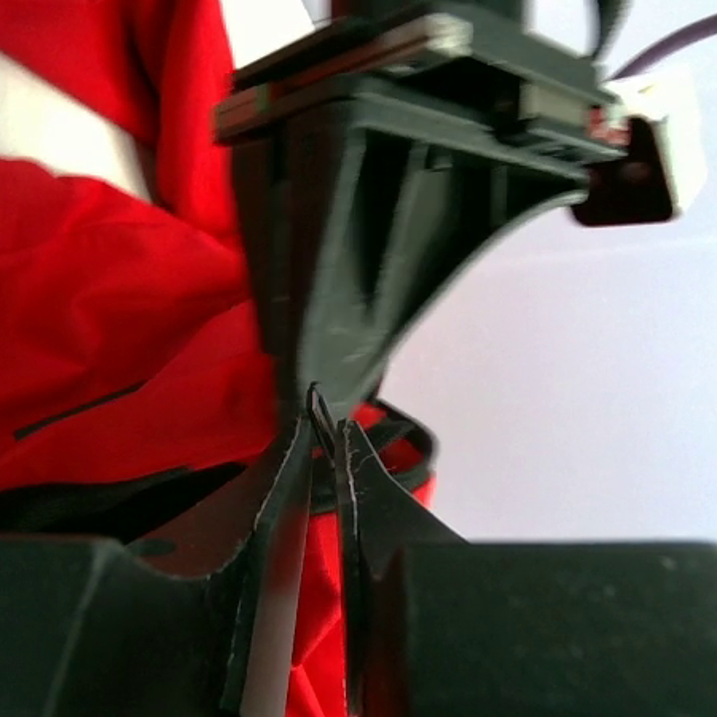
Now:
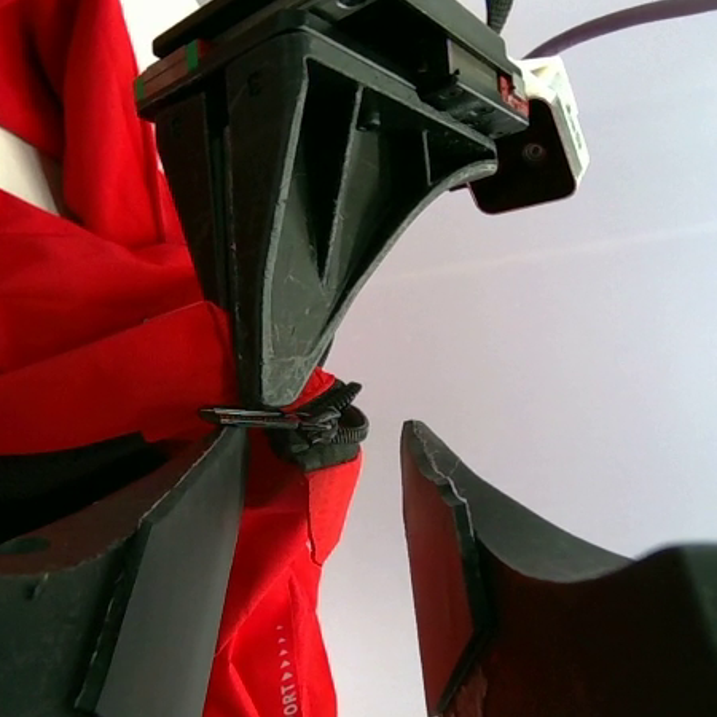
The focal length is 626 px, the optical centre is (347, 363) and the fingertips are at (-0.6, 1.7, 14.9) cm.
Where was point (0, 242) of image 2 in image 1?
[100, 232]
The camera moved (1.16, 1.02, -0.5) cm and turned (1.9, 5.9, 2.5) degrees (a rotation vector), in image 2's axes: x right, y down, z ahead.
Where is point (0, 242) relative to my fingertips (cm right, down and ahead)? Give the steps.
In image 1: (100, 232)
Lens distortion: small
Corrected for the turn = (100, 232) rotated by (-1.9, -5.9, -2.5) degrees = (19, 261)
Parallax in x = 19 − 0 = 19 px
Pixels from centre = 19 − 347 = -328 px
Depth = (focal length × move right − pixels from centre × move ahead) ÷ parallax = (626 × 1.16 − (-328) × (-0.5)) ÷ 19 = (726.16 − 164) ÷ 19 = 562.16 ÷ 19 = 29.6 cm
Right of the camera ≈ -16.6 cm
Down from the camera ≈ -5.8 cm
From the fingertips = (right, down, depth) − fingertips = (-16.6, -5.8, 29.6) − (-0.6, 1.7, 14.9) = (-16.0, -7.5, 14.7) cm
Between the fingers? no
